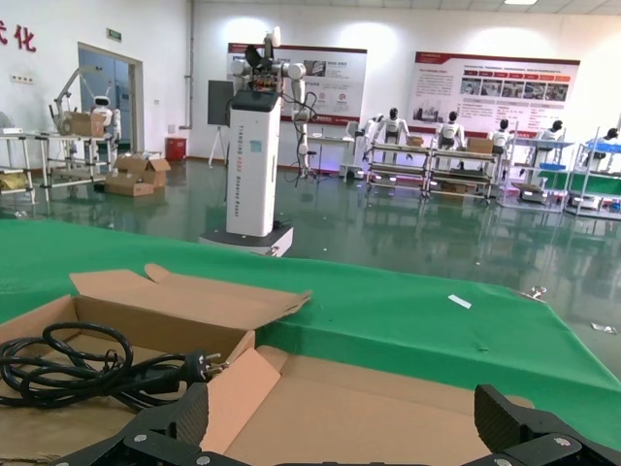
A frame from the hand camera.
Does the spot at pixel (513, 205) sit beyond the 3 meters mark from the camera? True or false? True
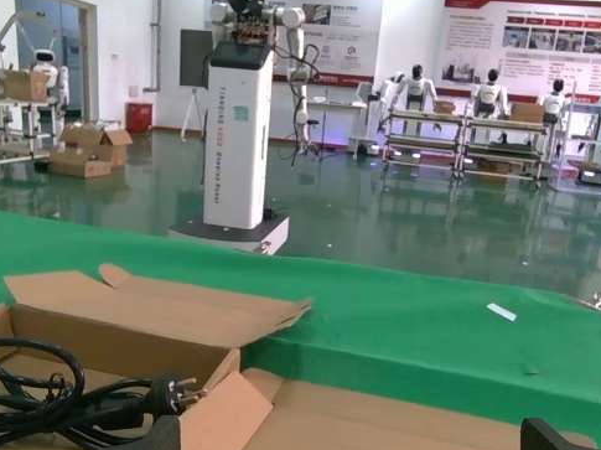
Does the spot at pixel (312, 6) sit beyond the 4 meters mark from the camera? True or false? True
